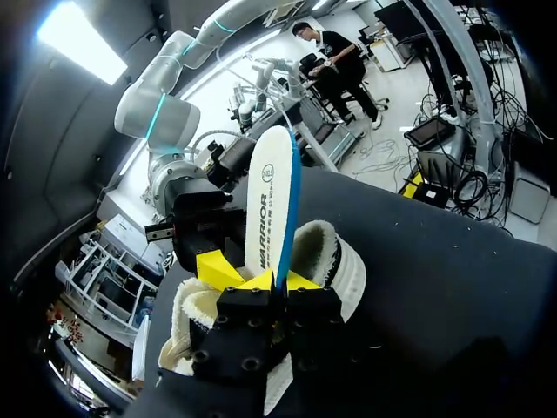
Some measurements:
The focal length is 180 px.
Q1. What is the depth value of the surface at (357,256)?
A1. 0.13m

Q2. What's the length of the vector from the surface at (313,242) to the insole located at (271,192)?
A2. 0.06m

Q3. The insole located at (271,192) vs the surface at (232,64): is the first one farther from the camera?
A3. No

Q4. What's the camera depth reading for the surface at (122,192)?
A4. 3.58m

Q5. Give an estimate of the distance between the surface at (356,88) and the surface at (232,64).
A5. 3.63m

Q6. depth check: the surface at (313,242) vs the surface at (206,79), which is farther
A6. The surface at (206,79)

Q7. i need the depth for the surface at (225,85)
A7. 3.65m

Q8. Find the distance between the surface at (356,88) and the camera.
A8. 1.59m

